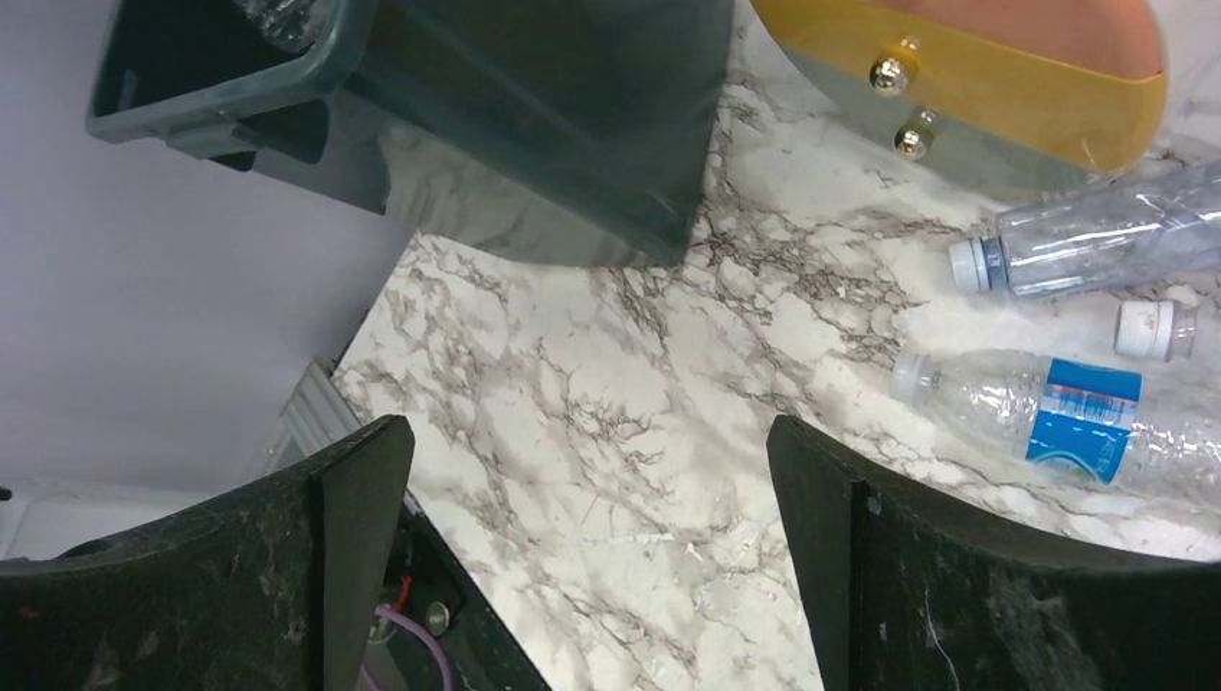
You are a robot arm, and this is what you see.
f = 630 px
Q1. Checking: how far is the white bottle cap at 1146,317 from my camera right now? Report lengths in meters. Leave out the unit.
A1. 0.321

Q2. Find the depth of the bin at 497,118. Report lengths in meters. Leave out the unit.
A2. 0.312

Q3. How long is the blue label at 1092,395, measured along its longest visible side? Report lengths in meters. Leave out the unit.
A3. 0.054

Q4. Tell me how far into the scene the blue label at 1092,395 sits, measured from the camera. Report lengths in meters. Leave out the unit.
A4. 0.313

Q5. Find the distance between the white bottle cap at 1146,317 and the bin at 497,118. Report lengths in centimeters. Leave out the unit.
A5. 35.0

